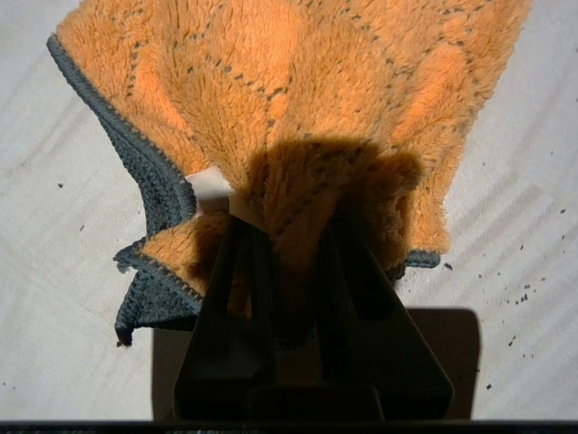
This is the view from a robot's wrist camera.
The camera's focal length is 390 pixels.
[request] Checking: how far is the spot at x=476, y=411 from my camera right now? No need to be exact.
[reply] 15 centimeters
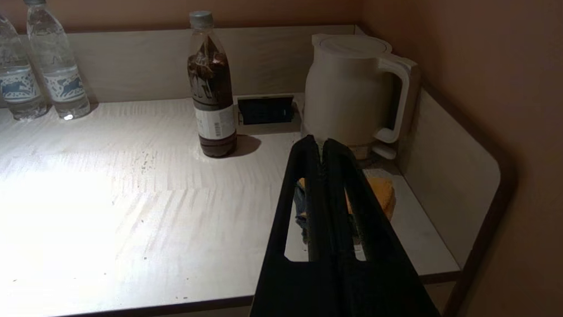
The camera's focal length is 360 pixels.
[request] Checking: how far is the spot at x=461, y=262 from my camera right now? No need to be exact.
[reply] 44 centimeters
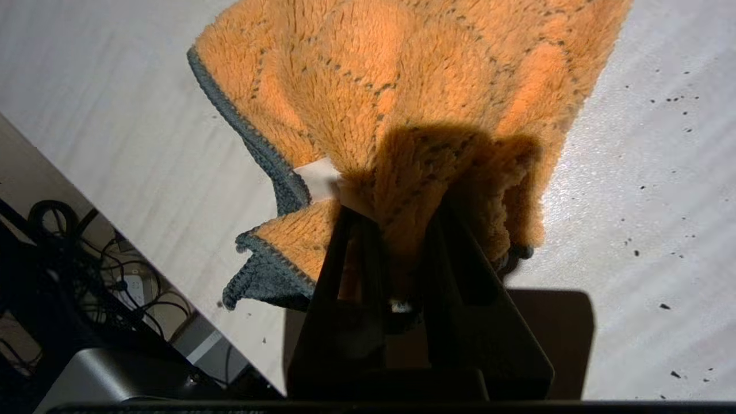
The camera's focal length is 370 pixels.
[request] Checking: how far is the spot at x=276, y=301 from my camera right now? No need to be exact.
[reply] 13 centimeters
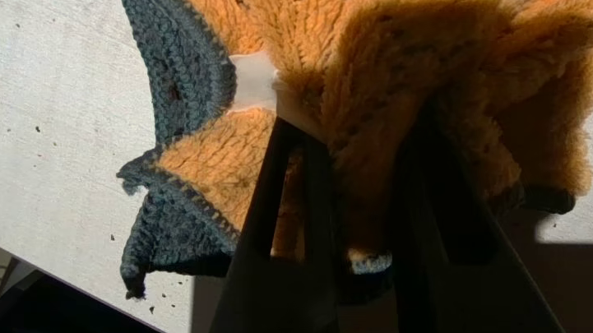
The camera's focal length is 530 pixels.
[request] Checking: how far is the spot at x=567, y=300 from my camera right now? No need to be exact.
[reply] 14 centimeters
